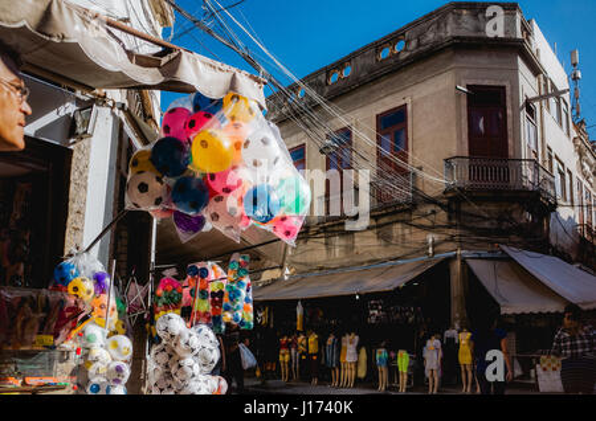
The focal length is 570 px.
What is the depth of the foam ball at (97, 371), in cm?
428.9
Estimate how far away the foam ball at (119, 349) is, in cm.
453.9
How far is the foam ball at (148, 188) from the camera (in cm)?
453.1
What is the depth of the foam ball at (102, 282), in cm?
495.7
